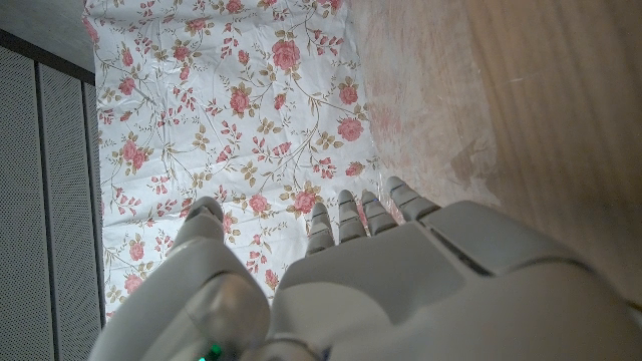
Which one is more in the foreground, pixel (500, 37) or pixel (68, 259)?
pixel (500, 37)
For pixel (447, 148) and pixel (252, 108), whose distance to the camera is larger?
pixel (252, 108)
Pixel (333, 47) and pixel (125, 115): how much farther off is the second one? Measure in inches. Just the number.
4.1
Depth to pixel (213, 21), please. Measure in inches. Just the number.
27.5
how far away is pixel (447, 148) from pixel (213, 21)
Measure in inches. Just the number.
31.6
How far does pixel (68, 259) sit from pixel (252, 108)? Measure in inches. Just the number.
50.6
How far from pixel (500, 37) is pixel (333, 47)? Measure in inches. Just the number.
23.0
